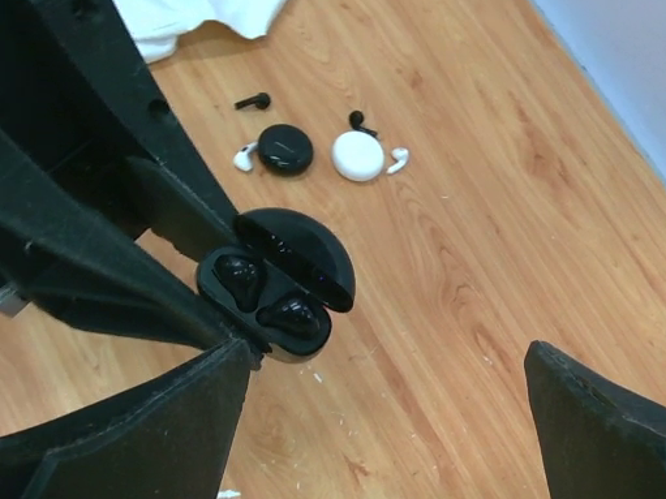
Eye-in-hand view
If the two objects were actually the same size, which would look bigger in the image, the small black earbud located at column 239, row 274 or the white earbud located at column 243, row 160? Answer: the small black earbud
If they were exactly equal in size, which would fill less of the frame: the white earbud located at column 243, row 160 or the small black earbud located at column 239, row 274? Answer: the white earbud
